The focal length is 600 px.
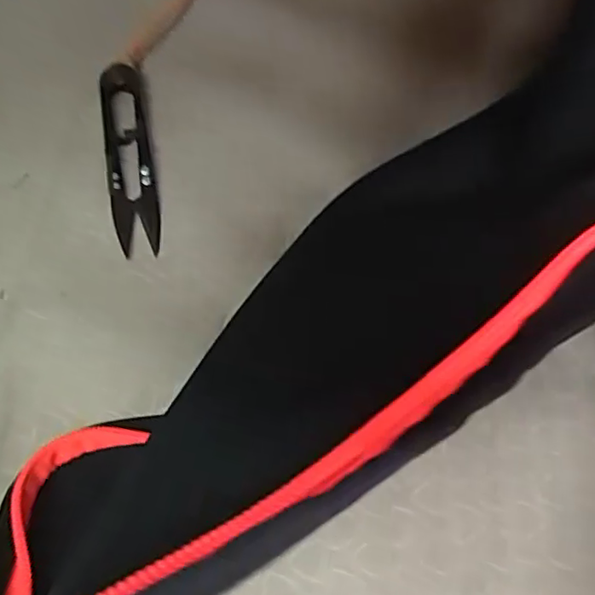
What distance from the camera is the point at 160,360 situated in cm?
24.9

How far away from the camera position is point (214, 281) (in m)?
0.265

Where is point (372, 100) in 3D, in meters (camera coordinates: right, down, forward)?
(0.038, -0.100, 0.302)

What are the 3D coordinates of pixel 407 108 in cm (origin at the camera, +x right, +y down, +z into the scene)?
(5.5, -9.4, 29.8)

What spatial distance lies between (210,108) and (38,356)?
5.51 inches

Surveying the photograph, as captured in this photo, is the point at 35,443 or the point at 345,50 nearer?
the point at 35,443

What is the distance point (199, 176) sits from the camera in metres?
0.281

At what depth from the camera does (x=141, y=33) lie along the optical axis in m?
0.320

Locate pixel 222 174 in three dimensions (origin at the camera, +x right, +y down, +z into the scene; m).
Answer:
(-0.035, -0.058, 0.278)

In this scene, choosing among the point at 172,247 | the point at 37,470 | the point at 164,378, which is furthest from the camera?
the point at 172,247

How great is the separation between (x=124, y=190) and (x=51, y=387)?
0.096 meters

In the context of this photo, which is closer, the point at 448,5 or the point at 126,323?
the point at 126,323

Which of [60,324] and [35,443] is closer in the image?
[35,443]

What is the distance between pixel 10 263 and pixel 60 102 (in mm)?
95

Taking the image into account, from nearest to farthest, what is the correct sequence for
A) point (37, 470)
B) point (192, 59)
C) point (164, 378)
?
point (37, 470) < point (164, 378) < point (192, 59)

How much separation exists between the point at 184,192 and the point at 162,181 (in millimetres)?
12

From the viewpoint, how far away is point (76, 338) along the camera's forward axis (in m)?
0.251

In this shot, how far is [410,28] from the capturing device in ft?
1.057

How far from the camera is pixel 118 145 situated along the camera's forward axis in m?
0.288

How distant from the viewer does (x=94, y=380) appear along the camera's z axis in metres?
0.245

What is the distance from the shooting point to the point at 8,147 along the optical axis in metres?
0.286

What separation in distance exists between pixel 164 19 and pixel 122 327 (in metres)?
0.177

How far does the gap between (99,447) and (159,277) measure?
0.077 metres
